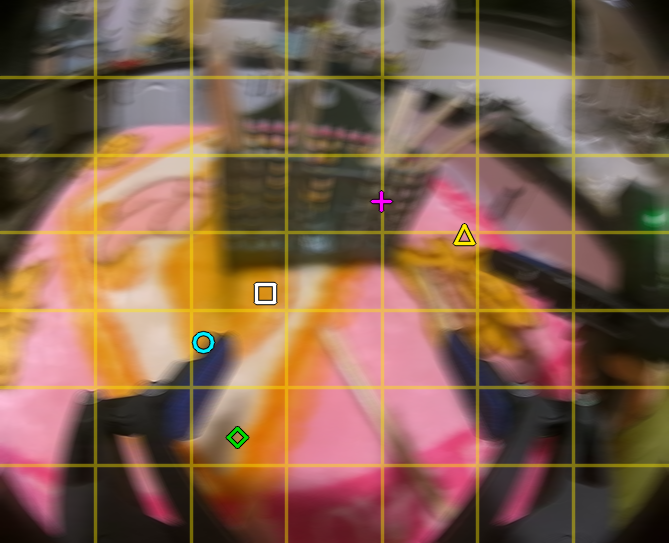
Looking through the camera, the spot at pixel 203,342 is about 6.4 inches away.
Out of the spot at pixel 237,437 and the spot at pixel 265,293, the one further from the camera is the spot at pixel 265,293.
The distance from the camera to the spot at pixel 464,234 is 14.8 inches.
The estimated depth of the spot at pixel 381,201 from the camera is 8.4 inches.
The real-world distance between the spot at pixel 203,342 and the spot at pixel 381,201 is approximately 7.2 inches.
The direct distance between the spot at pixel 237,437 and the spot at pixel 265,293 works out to 4.7 inches.
